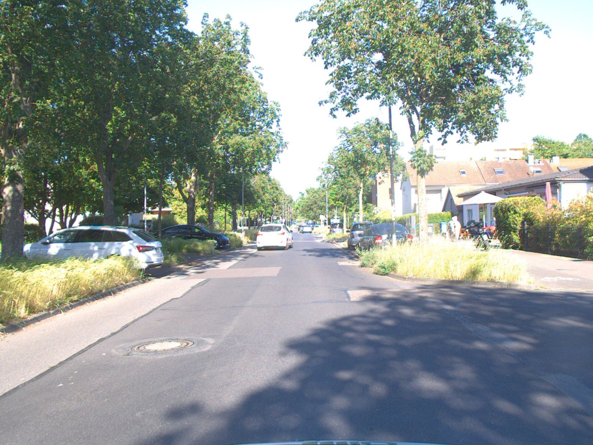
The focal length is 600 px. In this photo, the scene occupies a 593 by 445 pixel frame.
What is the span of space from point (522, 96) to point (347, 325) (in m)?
13.3

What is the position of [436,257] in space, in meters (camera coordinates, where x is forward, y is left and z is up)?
(16.06, -3.78, -0.91)

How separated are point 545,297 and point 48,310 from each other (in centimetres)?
920

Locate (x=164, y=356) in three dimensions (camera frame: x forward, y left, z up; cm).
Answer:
(693, 151, -146)

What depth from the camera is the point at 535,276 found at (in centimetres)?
1494

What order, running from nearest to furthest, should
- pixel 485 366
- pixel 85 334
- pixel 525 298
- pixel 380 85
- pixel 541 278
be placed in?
1. pixel 485 366
2. pixel 85 334
3. pixel 525 298
4. pixel 541 278
5. pixel 380 85

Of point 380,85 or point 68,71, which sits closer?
point 68,71

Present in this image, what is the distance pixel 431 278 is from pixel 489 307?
16.6ft

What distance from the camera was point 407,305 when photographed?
10.7 m

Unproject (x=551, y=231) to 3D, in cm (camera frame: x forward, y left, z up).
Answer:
(2268, -980, -32)

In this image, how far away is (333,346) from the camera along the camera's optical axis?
723 centimetres

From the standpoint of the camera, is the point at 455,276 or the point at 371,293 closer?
the point at 371,293

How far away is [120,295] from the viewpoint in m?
13.9

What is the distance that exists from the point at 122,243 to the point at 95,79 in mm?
5020

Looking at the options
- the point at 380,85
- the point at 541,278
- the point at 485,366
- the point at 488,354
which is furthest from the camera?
the point at 380,85

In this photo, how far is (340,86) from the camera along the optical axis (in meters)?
19.5

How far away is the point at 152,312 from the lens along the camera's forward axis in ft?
35.2

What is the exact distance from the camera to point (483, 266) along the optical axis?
1444 centimetres

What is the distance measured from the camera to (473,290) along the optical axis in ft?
41.9

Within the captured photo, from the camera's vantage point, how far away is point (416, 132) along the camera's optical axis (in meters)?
19.1

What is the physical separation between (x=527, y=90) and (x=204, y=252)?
1796 cm

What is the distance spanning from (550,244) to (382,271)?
8.75 meters

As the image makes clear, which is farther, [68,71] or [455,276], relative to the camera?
[68,71]
